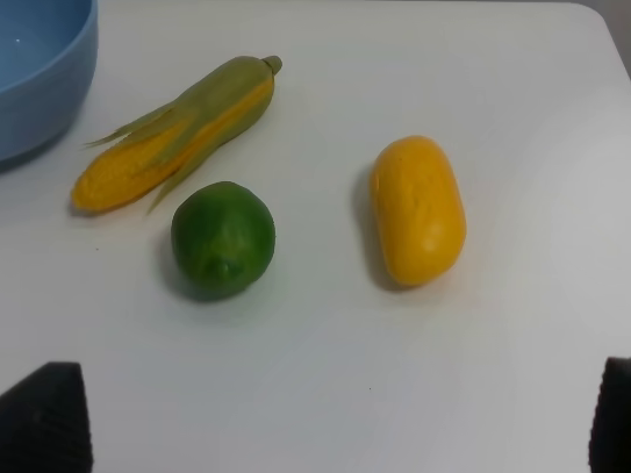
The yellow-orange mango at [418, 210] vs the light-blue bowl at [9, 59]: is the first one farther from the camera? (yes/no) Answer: No
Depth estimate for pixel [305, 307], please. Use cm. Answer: 45.0 centimeters
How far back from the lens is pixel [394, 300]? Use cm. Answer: 45.2 centimeters
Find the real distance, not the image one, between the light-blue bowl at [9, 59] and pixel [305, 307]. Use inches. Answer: 12.9 inches
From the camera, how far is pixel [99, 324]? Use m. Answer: 0.444 meters
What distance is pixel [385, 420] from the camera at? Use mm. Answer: 400 millimeters
